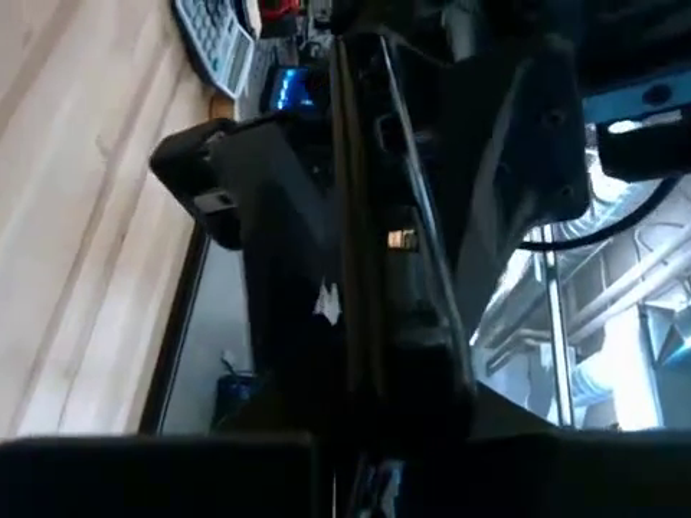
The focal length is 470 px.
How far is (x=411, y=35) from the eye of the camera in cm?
15.2

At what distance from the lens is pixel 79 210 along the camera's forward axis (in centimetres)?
35.0

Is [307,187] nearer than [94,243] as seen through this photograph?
Yes

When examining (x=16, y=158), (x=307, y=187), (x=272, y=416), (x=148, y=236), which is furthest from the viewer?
(x=148, y=236)

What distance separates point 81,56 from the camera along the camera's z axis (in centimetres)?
33.8

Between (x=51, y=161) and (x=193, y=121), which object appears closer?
(x=51, y=161)

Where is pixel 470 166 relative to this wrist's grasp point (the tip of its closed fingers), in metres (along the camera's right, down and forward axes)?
(0.028, -0.041, 0.007)

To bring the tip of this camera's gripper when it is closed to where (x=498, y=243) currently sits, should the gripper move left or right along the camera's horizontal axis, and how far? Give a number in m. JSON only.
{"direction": "right", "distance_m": 0.037}

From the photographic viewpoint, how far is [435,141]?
0.123 meters

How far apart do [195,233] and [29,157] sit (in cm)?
29.9

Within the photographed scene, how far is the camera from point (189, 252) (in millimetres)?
575

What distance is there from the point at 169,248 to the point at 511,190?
45.4 centimetres

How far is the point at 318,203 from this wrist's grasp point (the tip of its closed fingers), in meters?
0.047

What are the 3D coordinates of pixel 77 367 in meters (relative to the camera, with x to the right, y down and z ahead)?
(-0.216, 0.088, 0.360)

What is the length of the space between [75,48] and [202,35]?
210 mm

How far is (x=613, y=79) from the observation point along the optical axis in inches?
5.32

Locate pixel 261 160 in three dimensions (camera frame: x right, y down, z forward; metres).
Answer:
(-0.025, -0.029, 0.138)

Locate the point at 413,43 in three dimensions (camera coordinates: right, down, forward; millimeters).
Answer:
(21, -67, 148)

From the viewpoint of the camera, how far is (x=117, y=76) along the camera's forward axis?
38.8cm

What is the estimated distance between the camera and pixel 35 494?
0.110ft

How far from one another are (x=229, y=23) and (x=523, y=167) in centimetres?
55.4

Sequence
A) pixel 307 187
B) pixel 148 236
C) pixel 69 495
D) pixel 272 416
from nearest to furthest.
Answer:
pixel 69 495 → pixel 272 416 → pixel 307 187 → pixel 148 236

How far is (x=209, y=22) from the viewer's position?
1.734 ft

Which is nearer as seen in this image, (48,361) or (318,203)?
(318,203)

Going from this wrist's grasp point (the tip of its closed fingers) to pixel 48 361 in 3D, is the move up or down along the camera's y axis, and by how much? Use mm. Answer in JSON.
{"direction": "down", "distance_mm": 57}

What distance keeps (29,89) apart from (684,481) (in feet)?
1.194

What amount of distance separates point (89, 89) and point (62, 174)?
0.246 ft
